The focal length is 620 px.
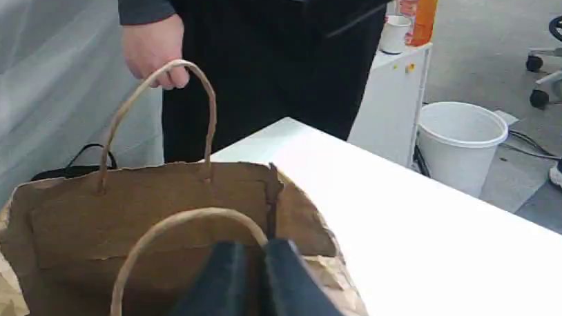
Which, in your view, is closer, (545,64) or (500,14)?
(545,64)

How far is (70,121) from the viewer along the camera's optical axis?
1302 mm

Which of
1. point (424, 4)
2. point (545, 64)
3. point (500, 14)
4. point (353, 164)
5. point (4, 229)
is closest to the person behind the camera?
point (4, 229)

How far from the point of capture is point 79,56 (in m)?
1.242

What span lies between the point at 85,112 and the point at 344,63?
24.33 inches

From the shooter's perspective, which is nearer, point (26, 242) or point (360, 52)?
point (26, 242)

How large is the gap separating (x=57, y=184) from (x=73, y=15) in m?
0.904

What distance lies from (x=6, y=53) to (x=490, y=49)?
2.643 meters

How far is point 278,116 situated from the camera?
1035 millimetres

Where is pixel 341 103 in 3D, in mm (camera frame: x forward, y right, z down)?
(1059, 102, -92)

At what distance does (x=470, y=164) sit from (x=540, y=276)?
1.240m

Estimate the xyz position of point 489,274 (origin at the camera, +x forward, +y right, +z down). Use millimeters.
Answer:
(714, 229, 128)

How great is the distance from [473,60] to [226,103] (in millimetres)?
2325

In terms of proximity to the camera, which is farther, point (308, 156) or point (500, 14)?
point (500, 14)

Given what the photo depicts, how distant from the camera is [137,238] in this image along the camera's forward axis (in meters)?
0.409

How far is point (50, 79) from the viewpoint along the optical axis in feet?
3.972

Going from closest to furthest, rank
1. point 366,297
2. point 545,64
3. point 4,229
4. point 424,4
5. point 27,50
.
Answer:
point 4,229
point 366,297
point 27,50
point 424,4
point 545,64

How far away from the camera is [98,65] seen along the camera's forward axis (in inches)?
50.95

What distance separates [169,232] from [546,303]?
45.2cm

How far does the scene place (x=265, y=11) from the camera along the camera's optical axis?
930mm

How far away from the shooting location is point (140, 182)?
1.301ft

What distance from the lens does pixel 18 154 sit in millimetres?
1231

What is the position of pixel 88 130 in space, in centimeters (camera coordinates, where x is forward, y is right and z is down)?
(135.8, -42.8, -6.0)
